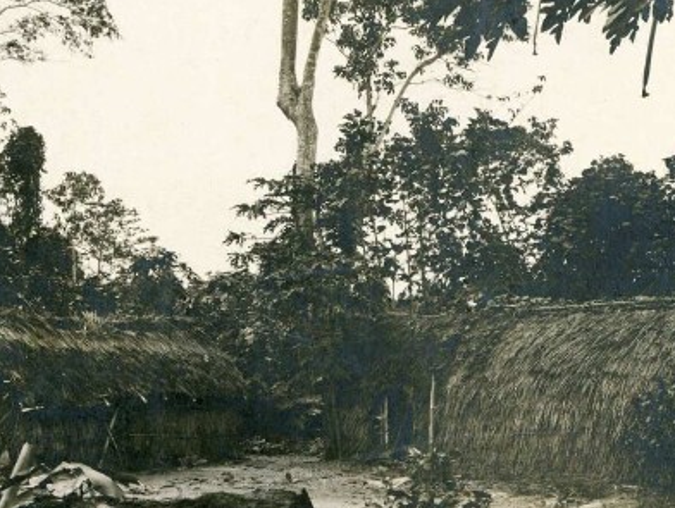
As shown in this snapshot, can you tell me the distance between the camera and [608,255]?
14392 mm

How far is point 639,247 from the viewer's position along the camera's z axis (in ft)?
46.4

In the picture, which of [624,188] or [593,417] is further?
[624,188]

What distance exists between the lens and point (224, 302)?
1233cm

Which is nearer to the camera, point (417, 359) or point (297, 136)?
point (417, 359)

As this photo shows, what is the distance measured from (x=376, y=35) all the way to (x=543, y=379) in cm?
969

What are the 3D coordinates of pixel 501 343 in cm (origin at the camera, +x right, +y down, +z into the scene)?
(183, 99, 978)

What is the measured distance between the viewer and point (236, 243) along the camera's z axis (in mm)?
10823

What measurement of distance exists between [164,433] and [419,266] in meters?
3.99

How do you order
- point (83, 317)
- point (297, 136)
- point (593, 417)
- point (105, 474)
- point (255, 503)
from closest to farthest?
1. point (105, 474)
2. point (255, 503)
3. point (593, 417)
4. point (83, 317)
5. point (297, 136)

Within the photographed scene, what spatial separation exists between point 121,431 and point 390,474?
11.4ft

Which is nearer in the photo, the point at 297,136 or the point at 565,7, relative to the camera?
the point at 565,7

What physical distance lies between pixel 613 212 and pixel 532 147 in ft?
5.84

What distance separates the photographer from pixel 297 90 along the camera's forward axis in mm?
13226

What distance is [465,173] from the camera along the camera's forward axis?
13016 mm

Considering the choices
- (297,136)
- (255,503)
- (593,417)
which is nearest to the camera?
(255,503)

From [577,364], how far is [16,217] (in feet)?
45.6

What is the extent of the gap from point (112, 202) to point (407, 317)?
15.3m

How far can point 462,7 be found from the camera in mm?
3099

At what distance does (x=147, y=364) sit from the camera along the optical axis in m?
10.9

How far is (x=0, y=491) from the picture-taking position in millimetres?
2717

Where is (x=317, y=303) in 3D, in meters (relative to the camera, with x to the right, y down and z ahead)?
(-0.22, 0.56, 9.97)

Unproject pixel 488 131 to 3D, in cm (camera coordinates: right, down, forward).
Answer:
(230, -186, 1358)
